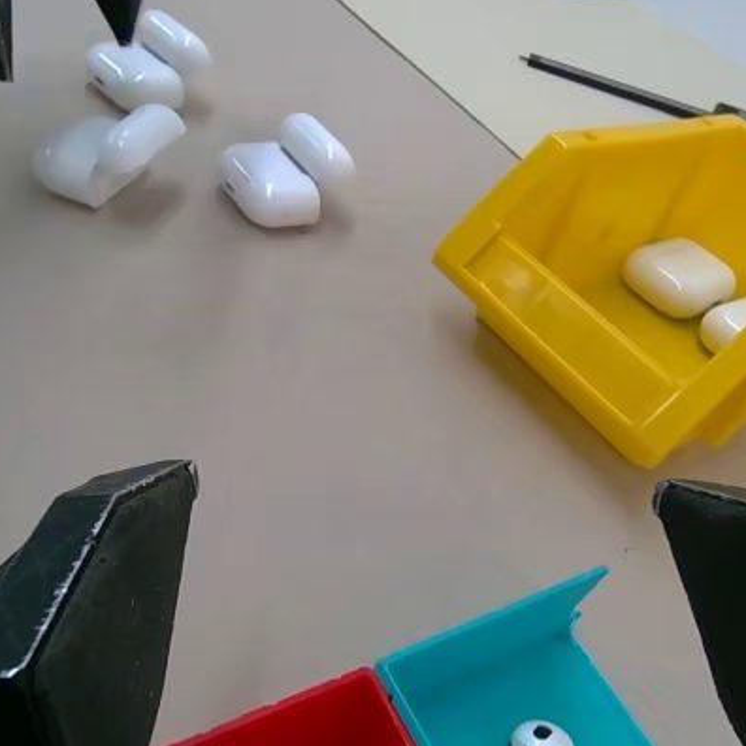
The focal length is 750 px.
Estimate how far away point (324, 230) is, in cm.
32.9
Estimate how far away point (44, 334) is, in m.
0.24
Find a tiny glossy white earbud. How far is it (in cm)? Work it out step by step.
Position in the image: (91, 161)
Endpoints: (51, 191), (161, 105)
Apparent span = sqrt((161 - 51)^2 + (191 - 105)^2) = 140 px
True span ≈ 5.7 cm
Distance from the camera = focal length * true span / apparent span = 750 * 5.7 / 140 = 30.5 cm
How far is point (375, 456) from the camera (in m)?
0.24
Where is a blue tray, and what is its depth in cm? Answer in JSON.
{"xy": [505, 669], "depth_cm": 19.4}
